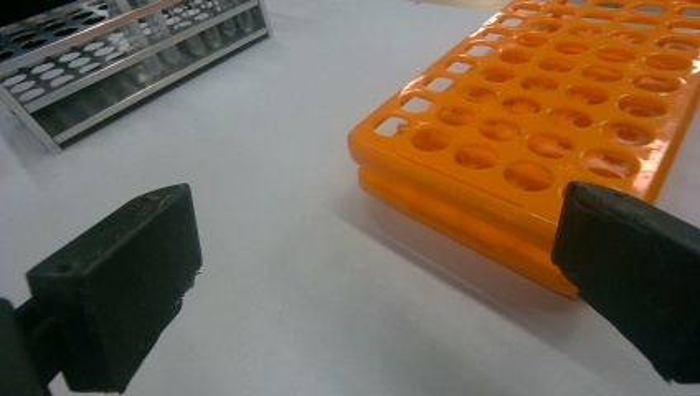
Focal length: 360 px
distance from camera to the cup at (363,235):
not found
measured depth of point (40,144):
30.8 centimeters
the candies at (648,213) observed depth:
candies not found
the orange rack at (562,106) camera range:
16.8 centimeters
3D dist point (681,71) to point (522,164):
10.4 centimeters
